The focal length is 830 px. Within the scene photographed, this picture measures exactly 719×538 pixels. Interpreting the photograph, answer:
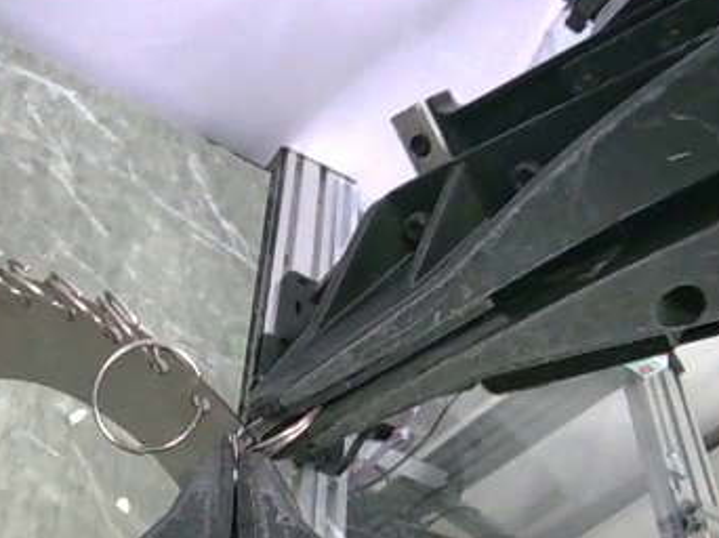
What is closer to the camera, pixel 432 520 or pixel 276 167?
pixel 276 167

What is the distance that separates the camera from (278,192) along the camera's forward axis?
2.806 feet

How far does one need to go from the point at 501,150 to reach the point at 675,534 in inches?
32.24

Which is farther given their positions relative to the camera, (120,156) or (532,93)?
(120,156)

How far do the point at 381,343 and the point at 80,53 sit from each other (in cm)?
76.9

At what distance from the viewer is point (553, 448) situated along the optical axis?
1.29 m

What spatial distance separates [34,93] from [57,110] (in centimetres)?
2.5

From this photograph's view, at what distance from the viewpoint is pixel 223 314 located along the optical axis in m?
0.69

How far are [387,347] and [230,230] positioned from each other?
2.078ft

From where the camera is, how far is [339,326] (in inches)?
6.66

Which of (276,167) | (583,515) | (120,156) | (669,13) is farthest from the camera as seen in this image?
(583,515)

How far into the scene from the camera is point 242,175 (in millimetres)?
837

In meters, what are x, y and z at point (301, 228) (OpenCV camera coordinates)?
(-0.060, -0.040, 0.833)

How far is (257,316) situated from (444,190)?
54.0cm

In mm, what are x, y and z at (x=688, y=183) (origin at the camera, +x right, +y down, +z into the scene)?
(58, -15, 159)

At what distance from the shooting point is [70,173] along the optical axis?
69.6cm

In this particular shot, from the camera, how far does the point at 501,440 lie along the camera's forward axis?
126.5 centimetres

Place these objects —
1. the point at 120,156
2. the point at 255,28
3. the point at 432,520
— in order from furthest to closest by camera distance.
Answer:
the point at 432,520, the point at 255,28, the point at 120,156

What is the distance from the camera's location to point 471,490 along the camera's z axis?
1.33 meters

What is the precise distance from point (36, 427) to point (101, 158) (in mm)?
294

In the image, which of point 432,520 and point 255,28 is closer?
point 255,28

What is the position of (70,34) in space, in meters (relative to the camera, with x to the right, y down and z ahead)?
(-0.288, -0.233, 0.814)

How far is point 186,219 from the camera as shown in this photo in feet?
2.44
